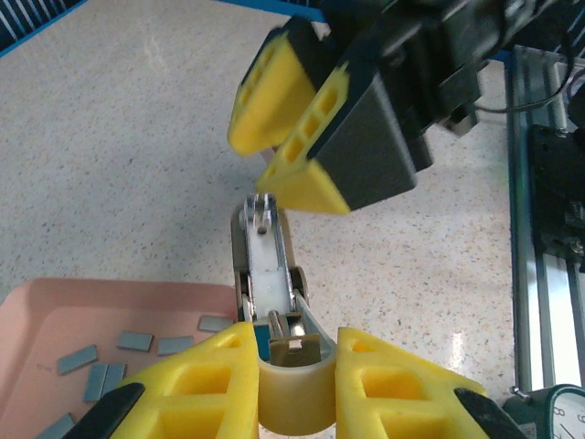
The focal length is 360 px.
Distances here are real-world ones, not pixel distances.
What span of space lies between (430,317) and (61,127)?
46.2 centimetres

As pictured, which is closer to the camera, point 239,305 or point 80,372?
point 239,305

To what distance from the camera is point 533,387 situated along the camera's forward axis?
11.08 inches

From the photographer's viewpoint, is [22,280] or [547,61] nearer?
[22,280]

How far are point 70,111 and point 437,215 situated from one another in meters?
0.460

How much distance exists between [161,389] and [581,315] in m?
0.387

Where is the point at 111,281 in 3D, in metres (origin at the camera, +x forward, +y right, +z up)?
(0.271, -0.139, -0.048)

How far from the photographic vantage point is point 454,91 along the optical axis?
13.8cm

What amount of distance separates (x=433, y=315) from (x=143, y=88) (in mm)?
450

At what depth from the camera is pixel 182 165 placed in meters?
0.402

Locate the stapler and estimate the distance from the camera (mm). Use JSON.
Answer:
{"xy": [266, 274], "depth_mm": 143}

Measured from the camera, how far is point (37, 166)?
39.0 centimetres

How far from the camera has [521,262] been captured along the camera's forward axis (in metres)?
0.348

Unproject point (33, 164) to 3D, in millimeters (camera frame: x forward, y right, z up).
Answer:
(392, -289, 61)

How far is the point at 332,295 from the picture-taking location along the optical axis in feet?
1.047

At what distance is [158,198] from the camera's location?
1.224ft

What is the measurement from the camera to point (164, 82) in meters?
0.488

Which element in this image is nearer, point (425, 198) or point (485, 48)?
point (485, 48)
